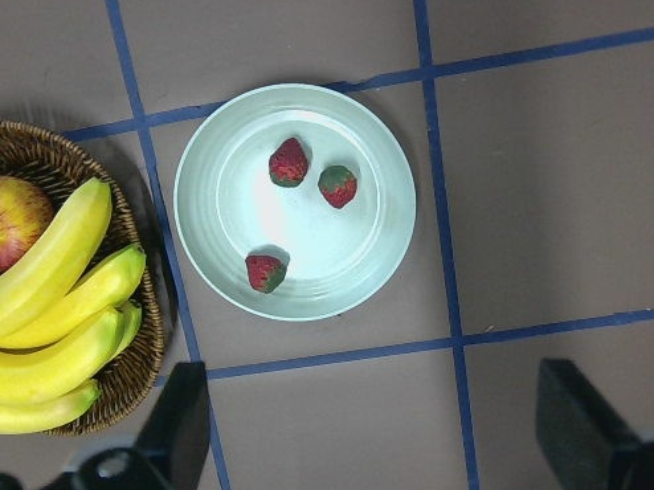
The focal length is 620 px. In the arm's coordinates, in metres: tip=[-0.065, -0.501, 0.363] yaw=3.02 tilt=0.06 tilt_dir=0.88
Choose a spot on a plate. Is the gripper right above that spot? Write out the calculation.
Plate: pixel (342, 253)
Where the gripper would land: (365, 161)
Gap right in the picture ≈ -0.020 m
Gap up in the picture ≈ -0.080 m
Picture right, in the arm's axes = (cos(yaw), sin(yaw)) = (cos(3.02), sin(3.02)) = (-0.993, 0.121)
Picture up, in the arm's axes = (-sin(yaw), cos(yaw)) = (-0.121, -0.993)
Move = gap right · picture right + gap up · picture up = -0.020 · (-0.993, 0.121) + (-0.080) · (-0.121, -0.993) = (0.030, 0.077) m
Target = tip + move = (-0.065, -0.501) + (0.030, 0.077) = (-0.035, -0.424) m
Length of the move = √(0.030² + 0.077²) = 0.083 m
Lined up (within 0.02 m)? 0.083 ≥ 0.02, so no
